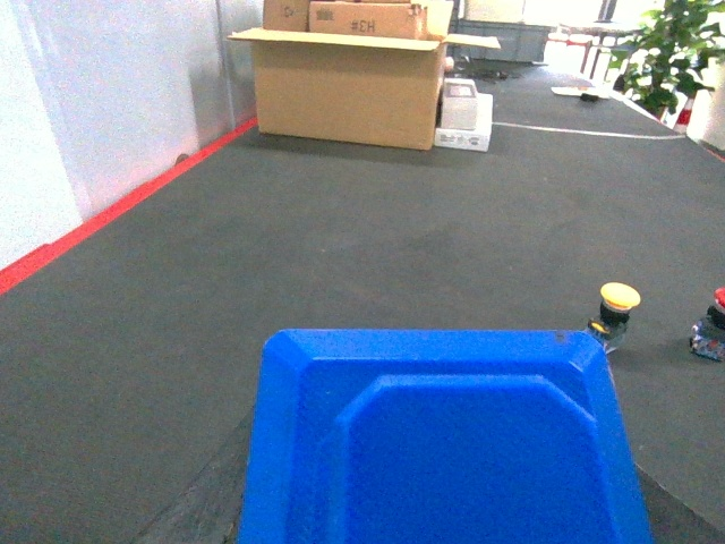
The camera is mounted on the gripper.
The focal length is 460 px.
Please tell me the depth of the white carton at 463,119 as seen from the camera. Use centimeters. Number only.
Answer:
115.1
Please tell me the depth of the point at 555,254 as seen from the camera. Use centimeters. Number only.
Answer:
73.5
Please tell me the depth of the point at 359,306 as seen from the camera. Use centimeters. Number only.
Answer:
59.1
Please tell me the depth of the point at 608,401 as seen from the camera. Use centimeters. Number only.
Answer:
6.8
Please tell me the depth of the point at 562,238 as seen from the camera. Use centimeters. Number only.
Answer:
78.6
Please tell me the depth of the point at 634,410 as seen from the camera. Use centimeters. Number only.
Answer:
45.7
